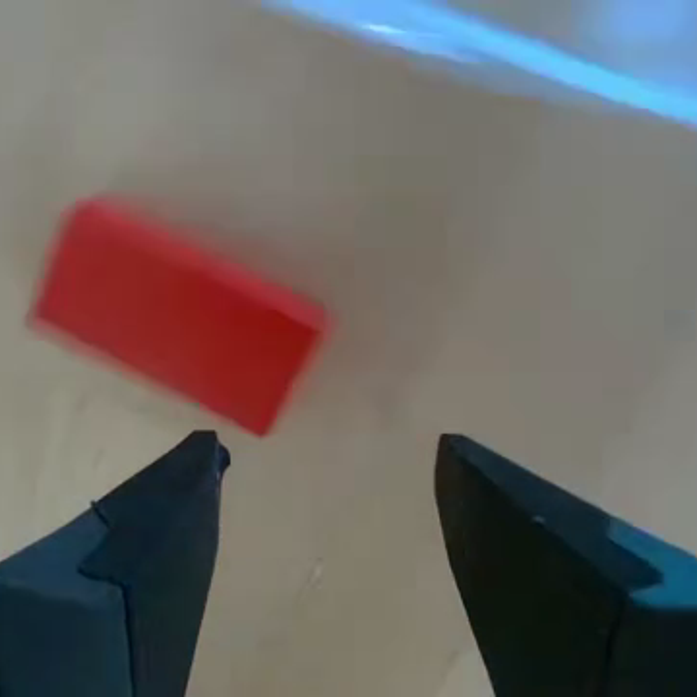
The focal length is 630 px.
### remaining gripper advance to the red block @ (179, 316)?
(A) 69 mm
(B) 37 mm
B

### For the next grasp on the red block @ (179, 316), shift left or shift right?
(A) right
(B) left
B

